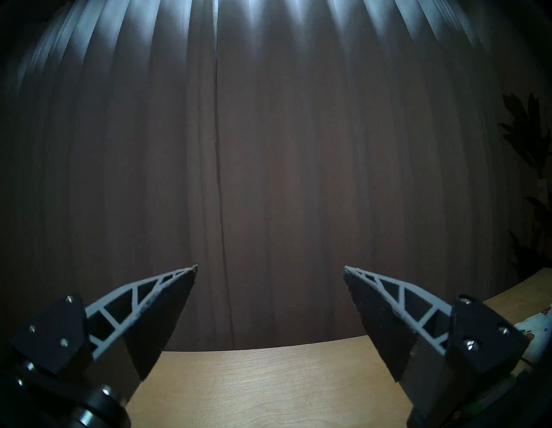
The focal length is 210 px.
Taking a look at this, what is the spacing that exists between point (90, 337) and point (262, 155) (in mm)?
889

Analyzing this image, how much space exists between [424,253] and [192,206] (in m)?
1.078

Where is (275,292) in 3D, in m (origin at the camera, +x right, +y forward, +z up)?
(0.014, 0.902, -0.346)

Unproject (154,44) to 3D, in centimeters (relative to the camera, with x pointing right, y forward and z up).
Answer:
(-58.1, 86.3, 82.9)

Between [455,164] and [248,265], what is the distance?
3.674ft

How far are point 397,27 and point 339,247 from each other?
48.91 inches

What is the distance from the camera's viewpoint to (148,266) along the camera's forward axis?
2.871ft

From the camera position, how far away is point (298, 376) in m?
0.293

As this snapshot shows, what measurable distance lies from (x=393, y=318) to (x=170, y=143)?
100.1 centimetres

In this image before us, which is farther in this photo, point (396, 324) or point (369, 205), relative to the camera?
point (369, 205)

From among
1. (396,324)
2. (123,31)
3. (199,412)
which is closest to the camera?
(396,324)

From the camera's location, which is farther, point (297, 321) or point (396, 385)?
point (297, 321)

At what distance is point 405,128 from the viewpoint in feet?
2.959

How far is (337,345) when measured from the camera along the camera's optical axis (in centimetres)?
36.1

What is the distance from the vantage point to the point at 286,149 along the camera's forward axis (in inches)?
35.04

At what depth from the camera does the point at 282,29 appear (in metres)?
0.907

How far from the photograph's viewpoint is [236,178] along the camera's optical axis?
893 millimetres

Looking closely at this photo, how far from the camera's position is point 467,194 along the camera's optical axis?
0.915 m

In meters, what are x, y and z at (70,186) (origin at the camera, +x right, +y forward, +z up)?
(-0.977, 0.851, 0.127)

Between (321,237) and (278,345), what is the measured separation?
0.528 metres

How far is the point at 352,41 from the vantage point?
2.976 feet

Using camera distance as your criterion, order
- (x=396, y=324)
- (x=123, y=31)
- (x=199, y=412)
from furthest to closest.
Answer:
1. (x=123, y=31)
2. (x=199, y=412)
3. (x=396, y=324)
